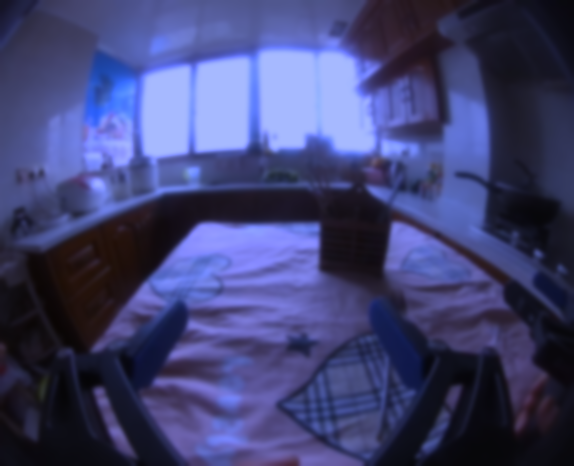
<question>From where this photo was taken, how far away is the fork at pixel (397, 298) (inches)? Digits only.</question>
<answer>13.1</answer>
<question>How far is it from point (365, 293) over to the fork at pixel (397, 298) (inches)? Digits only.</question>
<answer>2.4</answer>
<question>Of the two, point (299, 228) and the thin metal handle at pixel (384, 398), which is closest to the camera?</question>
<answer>thin metal handle at pixel (384, 398)</answer>
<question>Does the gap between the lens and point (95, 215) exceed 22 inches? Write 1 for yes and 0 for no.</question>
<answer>1</answer>
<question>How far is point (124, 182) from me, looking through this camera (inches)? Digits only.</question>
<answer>50.2</answer>
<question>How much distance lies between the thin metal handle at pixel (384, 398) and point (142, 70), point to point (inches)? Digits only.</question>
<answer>120.2</answer>
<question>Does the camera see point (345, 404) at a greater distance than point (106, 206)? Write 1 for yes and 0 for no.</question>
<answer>0</answer>
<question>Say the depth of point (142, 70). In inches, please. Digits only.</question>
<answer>65.3</answer>
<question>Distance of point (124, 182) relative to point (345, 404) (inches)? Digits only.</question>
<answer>66.4</answer>
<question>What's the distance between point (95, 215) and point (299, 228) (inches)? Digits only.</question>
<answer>39.3</answer>
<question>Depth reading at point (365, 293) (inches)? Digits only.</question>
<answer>14.3</answer>
